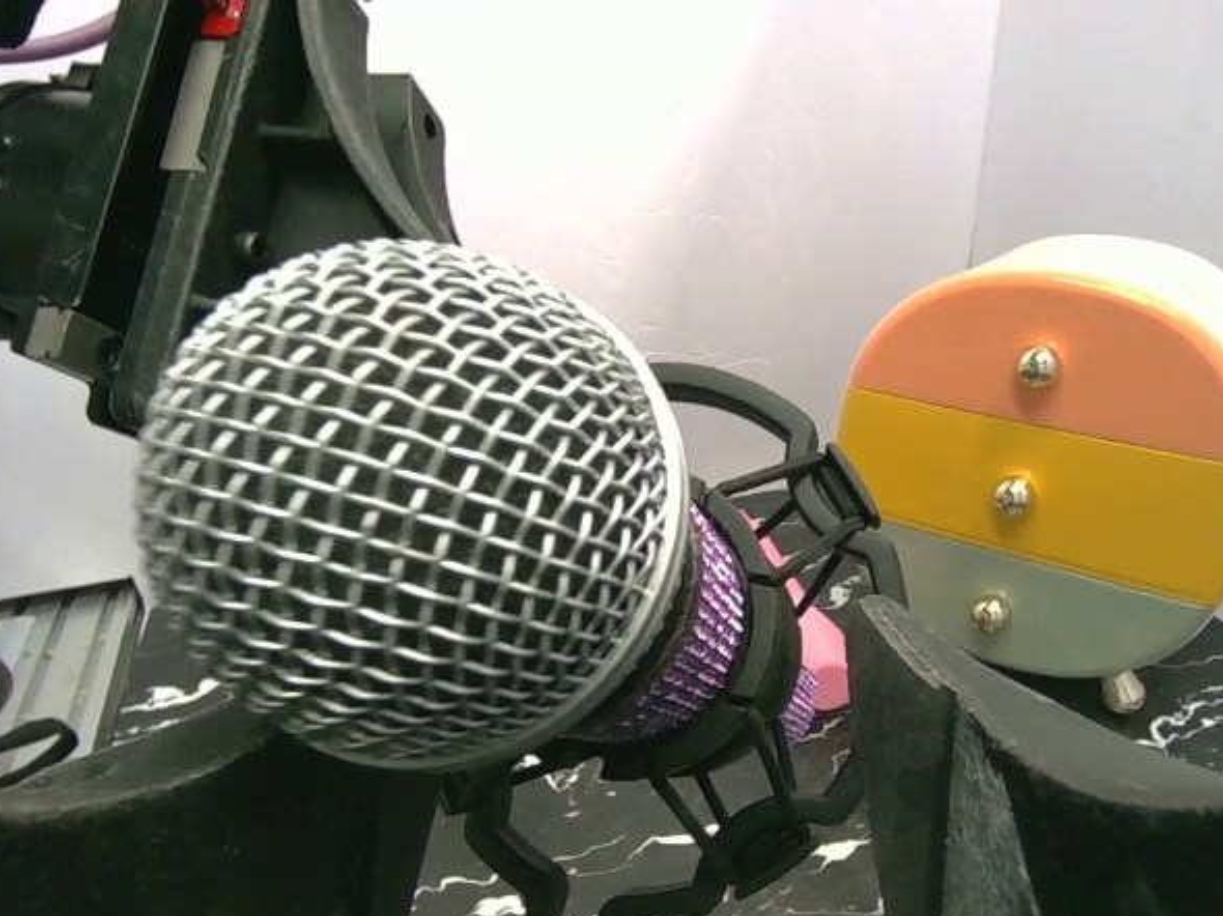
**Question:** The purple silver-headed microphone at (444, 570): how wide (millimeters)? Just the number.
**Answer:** 47

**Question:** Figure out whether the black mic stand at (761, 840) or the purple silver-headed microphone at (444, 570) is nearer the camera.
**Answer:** purple silver-headed microphone

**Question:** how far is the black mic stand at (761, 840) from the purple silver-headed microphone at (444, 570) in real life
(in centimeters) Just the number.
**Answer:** 10.2

